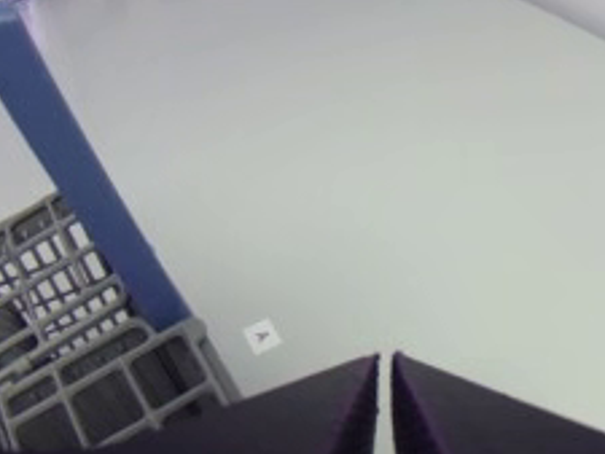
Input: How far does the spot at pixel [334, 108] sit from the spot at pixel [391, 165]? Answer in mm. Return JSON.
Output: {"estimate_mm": 81}
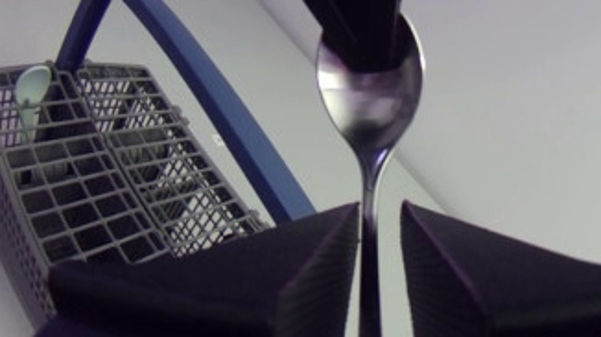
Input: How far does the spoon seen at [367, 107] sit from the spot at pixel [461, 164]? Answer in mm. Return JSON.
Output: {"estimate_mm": 668}
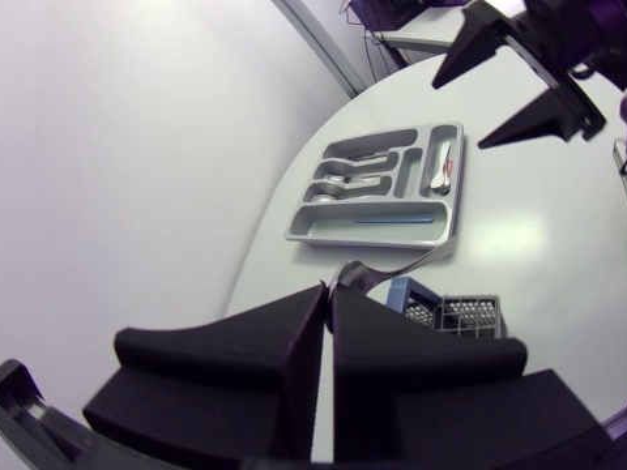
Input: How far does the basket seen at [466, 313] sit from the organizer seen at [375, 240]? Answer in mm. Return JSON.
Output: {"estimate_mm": 244}
